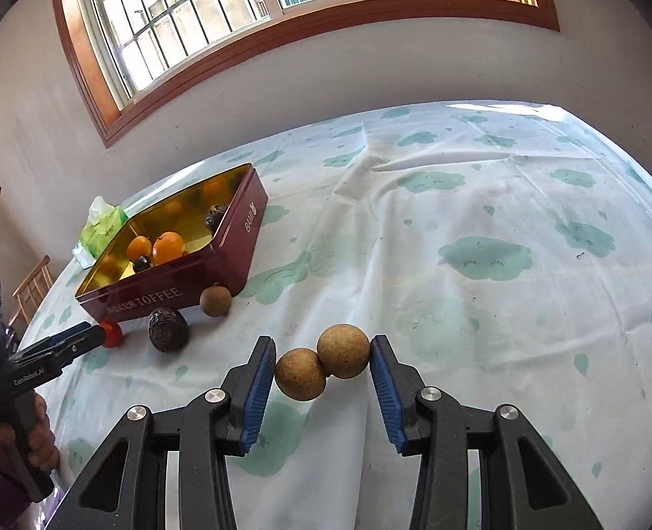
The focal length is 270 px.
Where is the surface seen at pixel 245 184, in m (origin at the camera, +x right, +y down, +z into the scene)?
(-0.084, -0.086, 0.270)

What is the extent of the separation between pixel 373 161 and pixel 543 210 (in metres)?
0.200

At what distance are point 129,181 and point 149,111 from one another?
332 millimetres

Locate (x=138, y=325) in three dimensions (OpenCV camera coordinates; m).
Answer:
(-0.192, 0.060, 0.227)

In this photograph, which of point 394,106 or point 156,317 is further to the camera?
point 394,106

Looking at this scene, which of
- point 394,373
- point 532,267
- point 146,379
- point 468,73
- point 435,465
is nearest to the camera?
point 435,465

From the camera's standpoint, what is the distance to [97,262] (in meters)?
0.272

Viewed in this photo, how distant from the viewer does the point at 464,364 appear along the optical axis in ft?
0.400

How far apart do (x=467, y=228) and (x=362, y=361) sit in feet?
0.475

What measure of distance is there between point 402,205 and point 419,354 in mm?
147

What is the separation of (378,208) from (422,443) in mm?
210

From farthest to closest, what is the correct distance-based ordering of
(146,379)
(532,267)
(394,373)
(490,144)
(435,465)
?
1. (490,144)
2. (146,379)
3. (532,267)
4. (394,373)
5. (435,465)

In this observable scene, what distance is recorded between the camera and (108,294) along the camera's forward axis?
0.210 m

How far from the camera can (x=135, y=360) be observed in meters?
0.190

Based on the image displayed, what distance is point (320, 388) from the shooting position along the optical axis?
111mm

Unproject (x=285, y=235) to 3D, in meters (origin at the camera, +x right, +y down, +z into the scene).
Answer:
(-0.038, -0.028, 0.258)

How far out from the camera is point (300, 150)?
1.456 ft

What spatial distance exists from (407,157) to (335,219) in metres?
0.152

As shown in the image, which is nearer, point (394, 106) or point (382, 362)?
point (382, 362)

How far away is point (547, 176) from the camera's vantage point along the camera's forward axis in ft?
0.708

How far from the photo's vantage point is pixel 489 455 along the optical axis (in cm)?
5.5

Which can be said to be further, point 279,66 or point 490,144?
point 279,66

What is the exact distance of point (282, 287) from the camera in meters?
0.198
